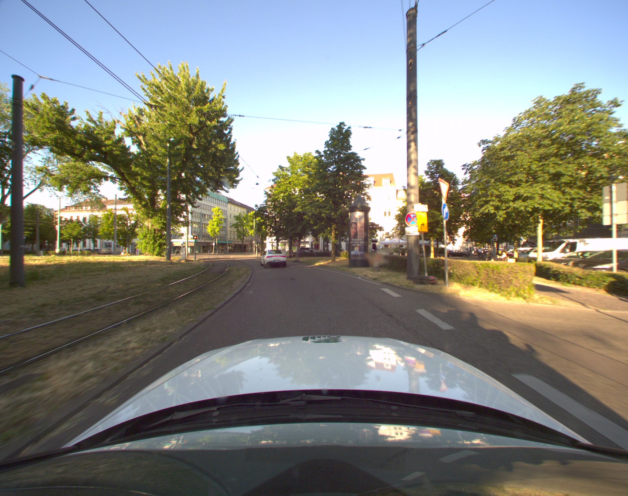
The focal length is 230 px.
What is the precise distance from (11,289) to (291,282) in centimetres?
892

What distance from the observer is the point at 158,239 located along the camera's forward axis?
1032 inches

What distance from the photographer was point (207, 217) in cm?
7455

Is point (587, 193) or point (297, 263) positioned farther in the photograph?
point (297, 263)

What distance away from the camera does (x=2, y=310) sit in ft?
17.9

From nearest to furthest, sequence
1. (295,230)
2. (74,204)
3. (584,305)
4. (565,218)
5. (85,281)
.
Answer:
(584,305), (85,281), (565,218), (295,230), (74,204)

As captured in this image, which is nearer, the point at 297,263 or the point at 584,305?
the point at 584,305

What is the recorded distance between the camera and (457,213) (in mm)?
20468

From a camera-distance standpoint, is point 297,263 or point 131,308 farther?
point 297,263

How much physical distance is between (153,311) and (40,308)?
8.81 feet

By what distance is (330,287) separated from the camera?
367 inches

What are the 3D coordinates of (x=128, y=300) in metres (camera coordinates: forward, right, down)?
(7.10, -5.74, 1.61)

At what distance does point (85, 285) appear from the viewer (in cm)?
862

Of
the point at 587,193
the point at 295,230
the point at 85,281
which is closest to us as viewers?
the point at 85,281

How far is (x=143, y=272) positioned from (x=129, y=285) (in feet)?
14.1

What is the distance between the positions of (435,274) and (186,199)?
27.3 meters

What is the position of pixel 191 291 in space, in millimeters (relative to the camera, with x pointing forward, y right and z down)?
(8863, -4807, 1670)

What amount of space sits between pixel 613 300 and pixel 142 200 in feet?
106

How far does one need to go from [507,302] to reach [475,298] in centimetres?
71

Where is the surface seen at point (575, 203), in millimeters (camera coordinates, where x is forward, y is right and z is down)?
(12001, 13110, -2189)

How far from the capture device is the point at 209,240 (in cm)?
7115

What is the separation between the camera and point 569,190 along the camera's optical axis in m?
10.7

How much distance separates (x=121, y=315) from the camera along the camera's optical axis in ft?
18.0
